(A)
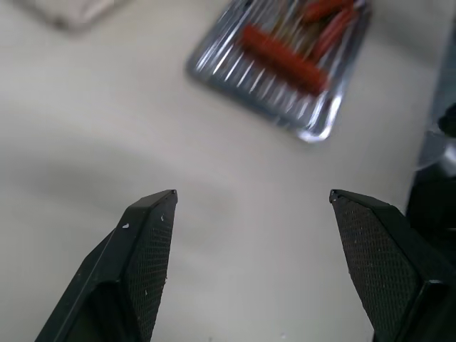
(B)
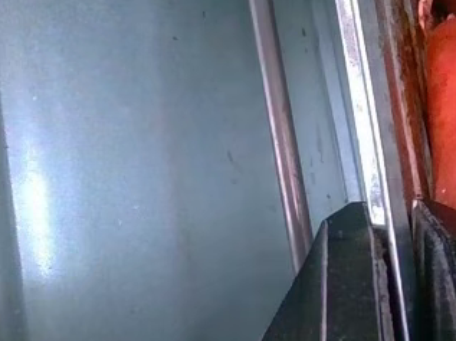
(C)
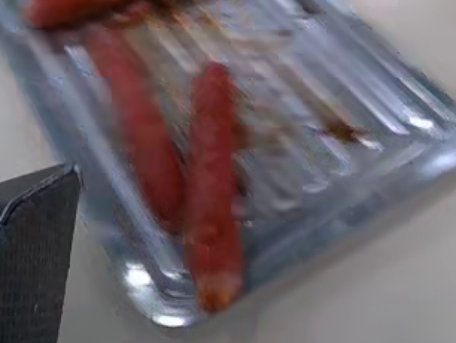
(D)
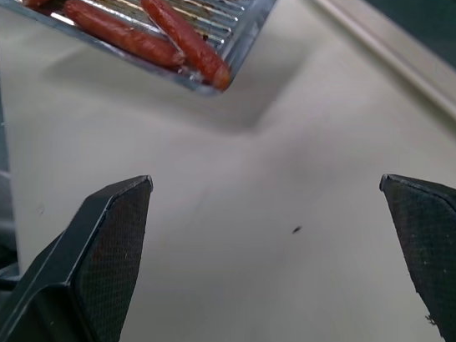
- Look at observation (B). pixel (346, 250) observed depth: 7.4 cm
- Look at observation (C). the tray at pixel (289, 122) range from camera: 23.5 cm
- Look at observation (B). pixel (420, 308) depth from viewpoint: 7.8 cm
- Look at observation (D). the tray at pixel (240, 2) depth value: 27.2 cm
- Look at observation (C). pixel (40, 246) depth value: 8.0 cm
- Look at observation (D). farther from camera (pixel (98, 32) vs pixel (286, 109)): pixel (286, 109)
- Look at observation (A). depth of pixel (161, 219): 8.6 cm
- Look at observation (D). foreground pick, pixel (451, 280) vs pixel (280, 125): pixel (451, 280)
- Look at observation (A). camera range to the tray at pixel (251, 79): 24.4 cm
